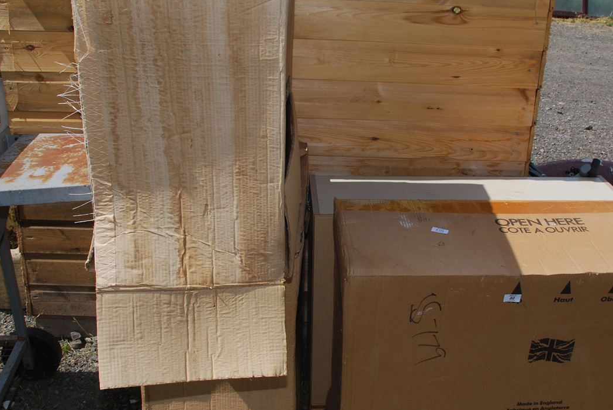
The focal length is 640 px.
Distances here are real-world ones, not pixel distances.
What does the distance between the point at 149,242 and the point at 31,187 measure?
29.2 inches

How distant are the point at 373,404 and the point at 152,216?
106 cm

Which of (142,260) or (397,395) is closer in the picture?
(142,260)

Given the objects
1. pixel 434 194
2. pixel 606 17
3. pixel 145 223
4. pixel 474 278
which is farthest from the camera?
pixel 606 17

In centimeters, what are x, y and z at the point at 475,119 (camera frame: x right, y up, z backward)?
(84, 43, -315)

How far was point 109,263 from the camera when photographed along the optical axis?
178cm

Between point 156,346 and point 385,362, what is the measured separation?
0.78 m

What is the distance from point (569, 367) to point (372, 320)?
0.75m

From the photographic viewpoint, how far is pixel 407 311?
2.10 metres

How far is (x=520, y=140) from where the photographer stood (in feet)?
10.5

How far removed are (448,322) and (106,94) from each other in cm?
127

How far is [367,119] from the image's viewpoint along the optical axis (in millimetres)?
3158

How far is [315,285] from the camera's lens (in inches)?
107

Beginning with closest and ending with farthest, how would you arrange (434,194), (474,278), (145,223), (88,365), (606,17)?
(145,223), (474,278), (434,194), (88,365), (606,17)

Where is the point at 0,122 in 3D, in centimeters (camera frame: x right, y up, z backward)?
(-125, 34, -274)

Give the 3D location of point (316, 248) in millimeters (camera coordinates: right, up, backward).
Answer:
(43, -178, -2628)

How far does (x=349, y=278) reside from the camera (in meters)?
2.04

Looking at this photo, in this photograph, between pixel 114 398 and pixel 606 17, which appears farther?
pixel 606 17

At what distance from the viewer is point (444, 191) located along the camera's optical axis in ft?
9.28

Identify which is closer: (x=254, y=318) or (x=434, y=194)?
(x=254, y=318)

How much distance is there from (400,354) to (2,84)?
198 cm

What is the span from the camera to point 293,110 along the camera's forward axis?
1.90 m

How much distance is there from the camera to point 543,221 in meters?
2.37
